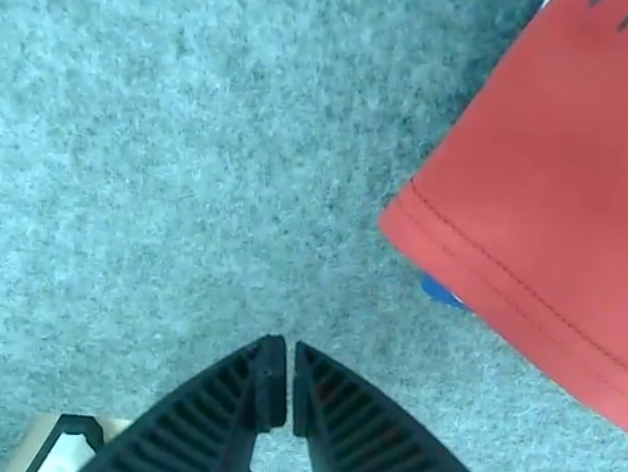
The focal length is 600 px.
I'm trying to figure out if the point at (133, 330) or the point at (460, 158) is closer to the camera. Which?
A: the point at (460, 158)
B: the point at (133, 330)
A: the point at (460, 158)
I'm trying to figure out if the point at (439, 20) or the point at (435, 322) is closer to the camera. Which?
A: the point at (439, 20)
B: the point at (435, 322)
A: the point at (439, 20)
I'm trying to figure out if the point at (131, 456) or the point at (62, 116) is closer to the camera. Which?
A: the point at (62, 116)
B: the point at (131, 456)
B: the point at (131, 456)
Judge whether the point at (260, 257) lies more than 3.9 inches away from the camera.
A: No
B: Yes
B: Yes
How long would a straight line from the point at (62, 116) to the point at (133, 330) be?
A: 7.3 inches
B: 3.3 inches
B: 3.3 inches
